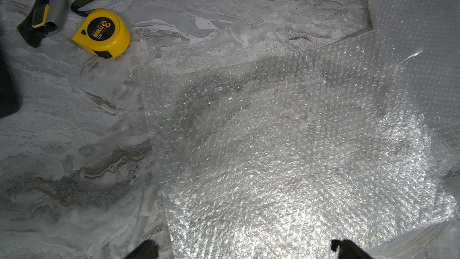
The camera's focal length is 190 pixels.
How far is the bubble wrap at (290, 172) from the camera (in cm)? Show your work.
Physical size ≈ 43.5 cm
Edge pixels: (164, 199), (430, 143)
Apparent size = √((430 - 164)² + (199 - 143)²) = 272 px
Depth = focal length × physical size / apparent size = 190 × 43.5 / 272 = 30.4 cm
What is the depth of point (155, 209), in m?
0.247
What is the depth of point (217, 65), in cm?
29.4
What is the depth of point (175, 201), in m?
0.251
